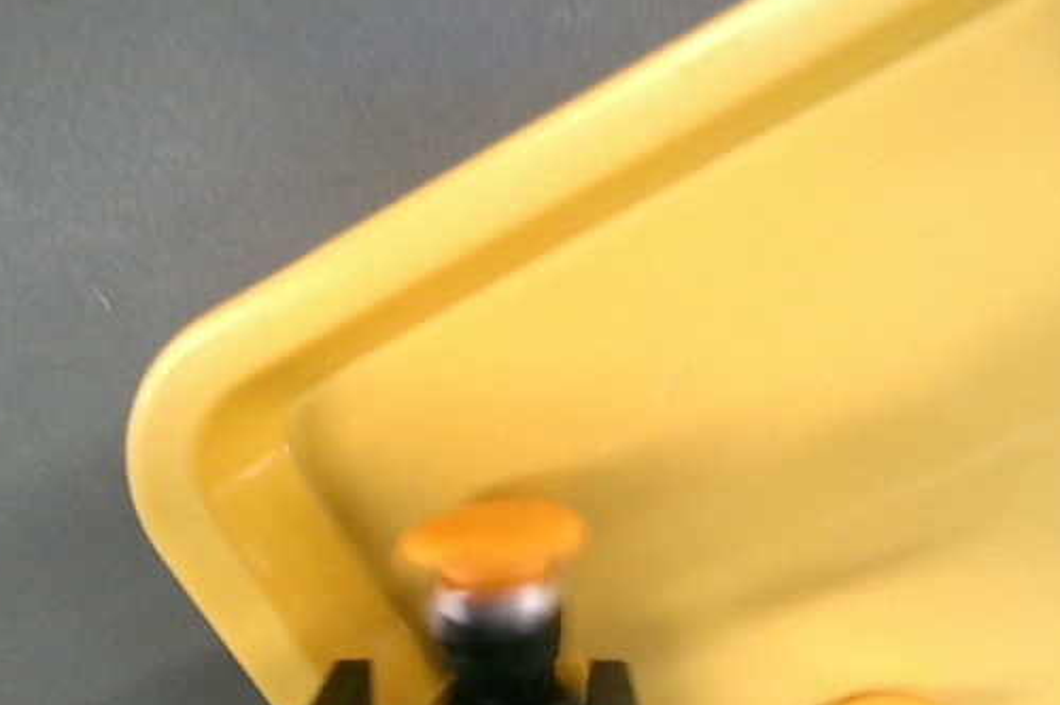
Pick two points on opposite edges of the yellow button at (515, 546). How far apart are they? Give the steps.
Real size ≈ 4.3 cm
Edge pixels: (396, 546), (583, 546)
Apparent size = 583 − 396 = 187 px
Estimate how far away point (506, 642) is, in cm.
16.8
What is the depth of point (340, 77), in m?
0.171
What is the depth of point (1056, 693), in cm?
21.0
